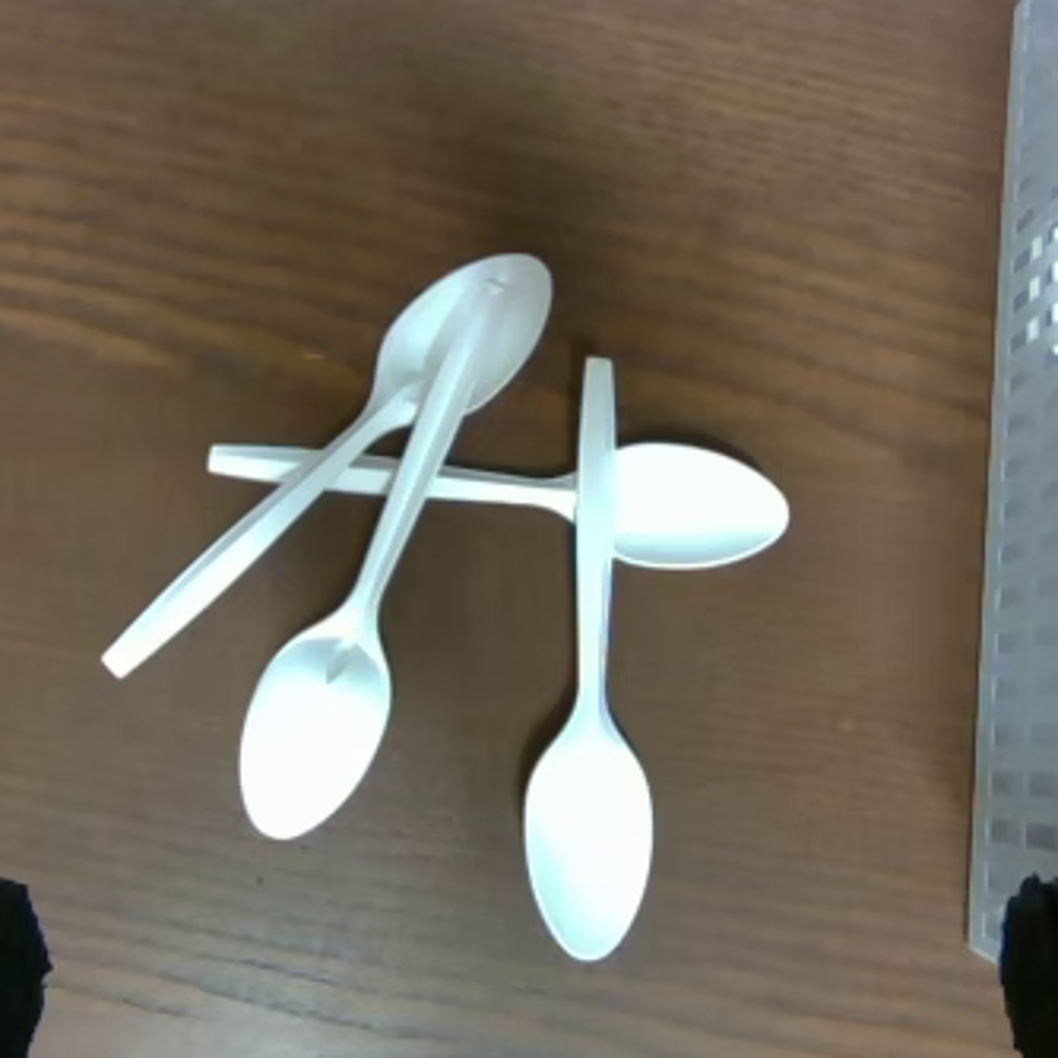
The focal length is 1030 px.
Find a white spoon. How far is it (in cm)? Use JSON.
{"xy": [590, 793], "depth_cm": 28.5}
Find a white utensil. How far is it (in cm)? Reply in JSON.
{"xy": [435, 315], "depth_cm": 30.3}
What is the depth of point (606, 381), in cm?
30.2
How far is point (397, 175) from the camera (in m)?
0.321
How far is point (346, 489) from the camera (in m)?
0.300
